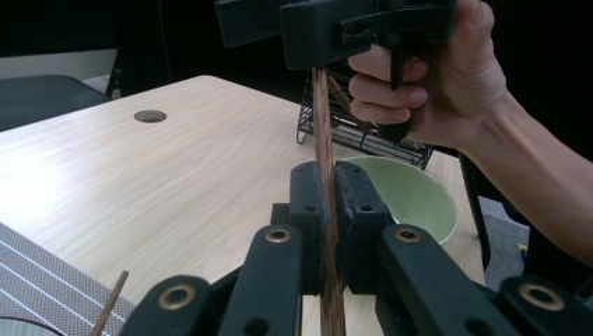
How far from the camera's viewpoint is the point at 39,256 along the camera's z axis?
10.02 inches

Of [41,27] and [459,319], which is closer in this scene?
[459,319]

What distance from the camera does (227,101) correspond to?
0.60 metres

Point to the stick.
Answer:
(322,119)

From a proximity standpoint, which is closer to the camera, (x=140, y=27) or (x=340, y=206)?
(x=340, y=206)

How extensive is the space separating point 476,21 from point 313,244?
0.533 feet

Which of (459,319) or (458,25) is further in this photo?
(458,25)

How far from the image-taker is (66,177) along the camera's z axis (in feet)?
1.12

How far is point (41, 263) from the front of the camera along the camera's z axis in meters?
0.25

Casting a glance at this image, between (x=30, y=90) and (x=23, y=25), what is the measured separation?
34.2 centimetres

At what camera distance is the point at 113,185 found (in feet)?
1.13

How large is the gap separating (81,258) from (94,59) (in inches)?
62.36

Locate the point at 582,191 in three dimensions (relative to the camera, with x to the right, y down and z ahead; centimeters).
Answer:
(22.3, 1.8, 23.5)

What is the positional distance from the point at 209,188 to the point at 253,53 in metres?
1.04

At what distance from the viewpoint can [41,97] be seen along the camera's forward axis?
939mm

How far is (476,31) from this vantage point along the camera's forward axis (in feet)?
0.55

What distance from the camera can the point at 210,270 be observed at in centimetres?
27.3

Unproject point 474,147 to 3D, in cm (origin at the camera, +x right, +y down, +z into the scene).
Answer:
(13.6, -1.5, 23.0)
